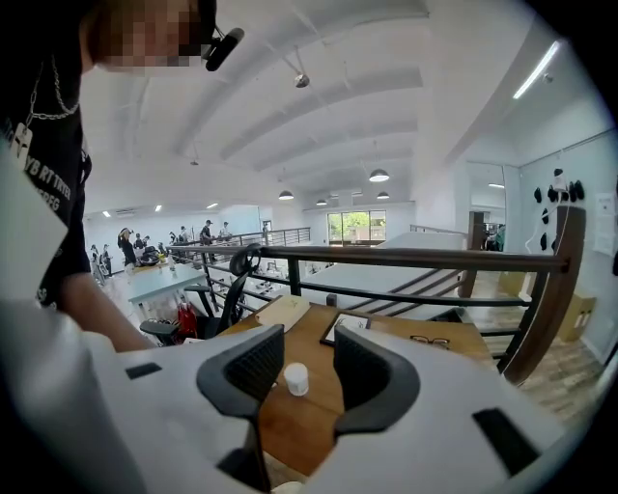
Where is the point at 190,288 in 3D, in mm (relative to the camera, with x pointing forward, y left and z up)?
(992, 965, -289)

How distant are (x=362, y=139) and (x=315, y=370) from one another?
4.807 meters

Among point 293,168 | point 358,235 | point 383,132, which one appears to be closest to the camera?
point 383,132

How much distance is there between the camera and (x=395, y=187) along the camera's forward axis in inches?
206.35

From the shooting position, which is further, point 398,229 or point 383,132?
point 398,229

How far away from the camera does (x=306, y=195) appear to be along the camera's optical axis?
6227 mm

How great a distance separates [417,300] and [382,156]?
5.190 metres

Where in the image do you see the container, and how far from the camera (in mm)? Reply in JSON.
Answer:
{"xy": [295, 378], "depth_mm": 275}

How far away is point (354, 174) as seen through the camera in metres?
5.182

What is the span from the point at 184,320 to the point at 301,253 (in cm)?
98.5

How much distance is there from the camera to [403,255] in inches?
21.90

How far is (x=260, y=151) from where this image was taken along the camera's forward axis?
3926mm

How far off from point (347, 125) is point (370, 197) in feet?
10.855

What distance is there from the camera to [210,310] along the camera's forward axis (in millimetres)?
1096

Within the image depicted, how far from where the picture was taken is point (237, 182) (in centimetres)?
461.0

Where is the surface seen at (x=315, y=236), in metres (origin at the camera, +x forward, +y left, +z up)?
(6.223, -0.277, 0.673)

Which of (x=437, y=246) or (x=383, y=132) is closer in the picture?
(x=437, y=246)

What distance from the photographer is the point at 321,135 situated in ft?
10.963
